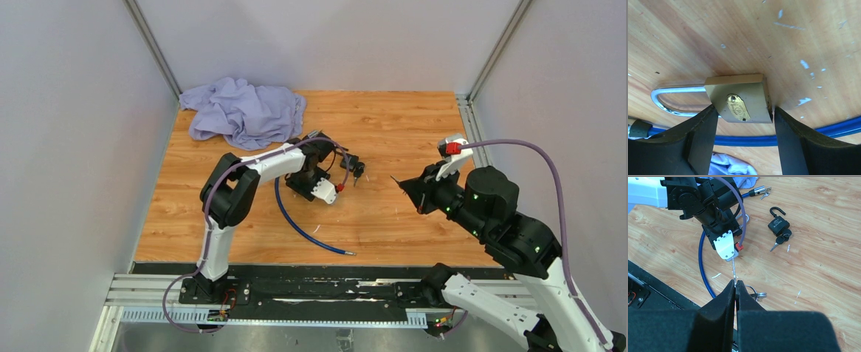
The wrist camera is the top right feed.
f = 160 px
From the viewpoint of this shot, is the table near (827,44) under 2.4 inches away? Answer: No.
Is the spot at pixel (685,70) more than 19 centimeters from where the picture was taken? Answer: No.
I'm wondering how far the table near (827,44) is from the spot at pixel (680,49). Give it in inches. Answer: 3.7 inches.
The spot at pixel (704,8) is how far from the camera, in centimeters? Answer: 8.4 centimeters.
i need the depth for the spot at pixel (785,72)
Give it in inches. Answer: 4.4 inches.
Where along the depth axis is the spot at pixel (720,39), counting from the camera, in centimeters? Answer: 9.8 centimeters.
